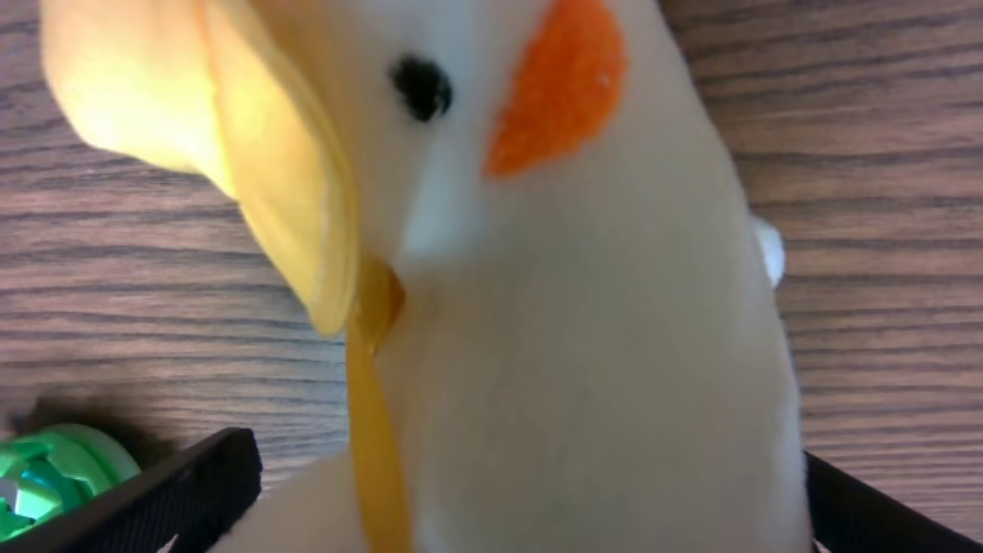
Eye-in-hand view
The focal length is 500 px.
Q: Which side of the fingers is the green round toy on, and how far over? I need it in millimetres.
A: left 100 mm
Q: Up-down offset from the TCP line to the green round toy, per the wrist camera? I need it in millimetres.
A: down 18 mm
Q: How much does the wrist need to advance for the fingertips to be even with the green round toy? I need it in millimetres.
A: ~15 mm
